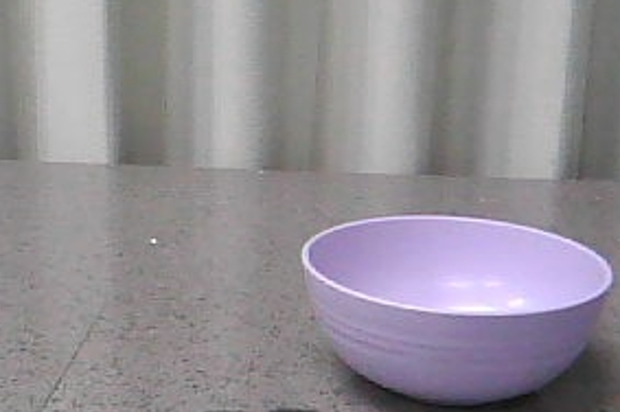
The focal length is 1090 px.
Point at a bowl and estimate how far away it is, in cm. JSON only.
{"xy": [513, 321], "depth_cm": 42.0}
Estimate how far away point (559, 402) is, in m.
0.480
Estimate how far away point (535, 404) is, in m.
0.477
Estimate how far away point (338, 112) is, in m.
0.900
